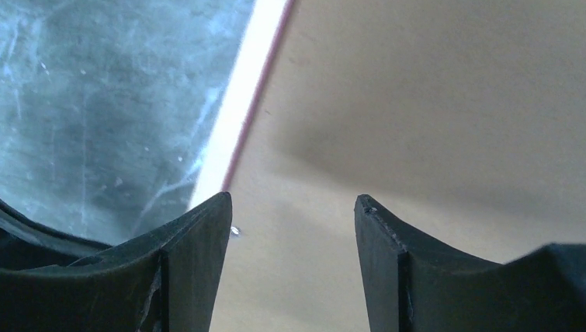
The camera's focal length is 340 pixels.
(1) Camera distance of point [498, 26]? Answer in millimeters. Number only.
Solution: 162
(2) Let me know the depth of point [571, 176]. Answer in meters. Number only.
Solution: 0.177
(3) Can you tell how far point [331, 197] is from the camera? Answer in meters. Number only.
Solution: 0.205
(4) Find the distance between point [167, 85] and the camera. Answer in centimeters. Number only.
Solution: 20.2
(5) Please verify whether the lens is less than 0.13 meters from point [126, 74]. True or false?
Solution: false
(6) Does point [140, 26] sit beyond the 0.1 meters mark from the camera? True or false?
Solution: true
